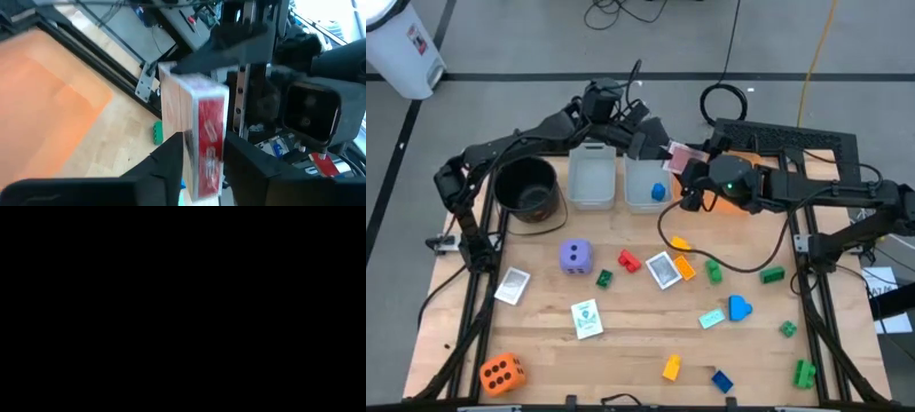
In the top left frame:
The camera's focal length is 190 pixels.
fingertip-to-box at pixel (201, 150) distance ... 1.6cm
